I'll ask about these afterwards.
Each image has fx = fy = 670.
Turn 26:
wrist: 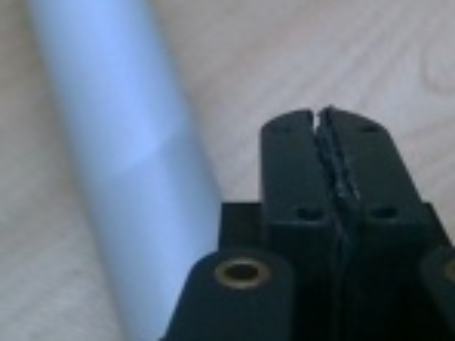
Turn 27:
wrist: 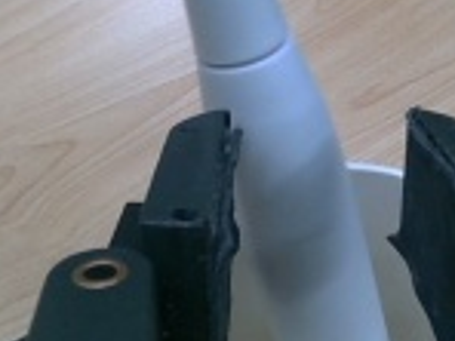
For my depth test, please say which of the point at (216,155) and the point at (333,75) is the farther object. the point at (333,75)
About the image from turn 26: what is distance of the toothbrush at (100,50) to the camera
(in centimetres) approx. 12.8cm
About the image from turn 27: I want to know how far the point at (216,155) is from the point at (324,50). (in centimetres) approx. 22.8cm
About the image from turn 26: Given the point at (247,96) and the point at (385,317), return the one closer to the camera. the point at (385,317)
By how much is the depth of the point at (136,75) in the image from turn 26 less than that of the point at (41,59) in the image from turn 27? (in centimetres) 16.6cm
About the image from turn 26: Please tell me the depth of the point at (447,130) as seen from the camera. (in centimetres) approx. 14.6cm
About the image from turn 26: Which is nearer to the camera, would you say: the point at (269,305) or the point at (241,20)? the point at (269,305)
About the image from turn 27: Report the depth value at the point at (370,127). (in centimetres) approx. 28.1cm
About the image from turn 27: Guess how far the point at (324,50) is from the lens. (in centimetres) approx. 30.6cm
